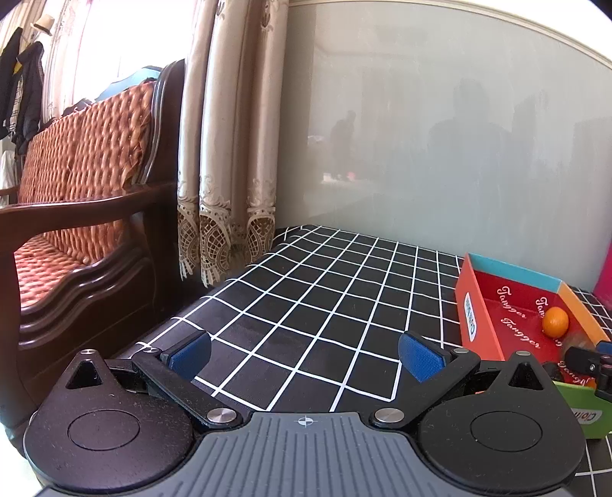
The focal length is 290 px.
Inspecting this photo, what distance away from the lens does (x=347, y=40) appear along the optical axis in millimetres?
456

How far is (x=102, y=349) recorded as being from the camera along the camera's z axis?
471mm

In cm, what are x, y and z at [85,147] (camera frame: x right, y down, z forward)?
(-70.3, -36.9, 64.9)

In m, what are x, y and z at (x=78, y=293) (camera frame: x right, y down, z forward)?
(-0.461, 0.060, 0.441)

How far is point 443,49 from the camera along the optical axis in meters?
0.394

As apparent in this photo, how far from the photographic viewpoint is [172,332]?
0.735ft

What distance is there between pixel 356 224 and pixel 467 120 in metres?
0.321

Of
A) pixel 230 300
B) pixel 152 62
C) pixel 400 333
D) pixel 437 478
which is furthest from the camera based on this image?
pixel 152 62

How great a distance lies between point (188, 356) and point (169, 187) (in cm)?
56.0

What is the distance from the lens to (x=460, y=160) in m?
0.466

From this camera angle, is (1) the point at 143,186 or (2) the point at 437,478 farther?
(1) the point at 143,186

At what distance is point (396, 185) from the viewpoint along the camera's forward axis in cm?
53.3

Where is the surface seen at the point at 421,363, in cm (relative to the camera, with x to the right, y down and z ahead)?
(4.8, 4.2, 10.8)

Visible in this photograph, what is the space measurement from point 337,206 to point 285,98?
26.9cm

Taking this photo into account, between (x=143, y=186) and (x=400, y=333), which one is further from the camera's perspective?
(x=143, y=186)

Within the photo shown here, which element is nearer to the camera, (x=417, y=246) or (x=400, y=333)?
(x=400, y=333)

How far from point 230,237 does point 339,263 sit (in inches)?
10.65

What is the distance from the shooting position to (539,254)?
447 mm

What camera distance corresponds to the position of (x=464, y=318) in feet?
0.847

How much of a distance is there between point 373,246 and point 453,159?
0.783 feet

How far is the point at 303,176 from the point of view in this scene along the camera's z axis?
1.972ft

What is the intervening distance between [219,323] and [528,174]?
0.585m

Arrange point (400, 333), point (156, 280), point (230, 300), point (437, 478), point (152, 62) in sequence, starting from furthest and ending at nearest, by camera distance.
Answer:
1. point (152, 62)
2. point (156, 280)
3. point (230, 300)
4. point (400, 333)
5. point (437, 478)
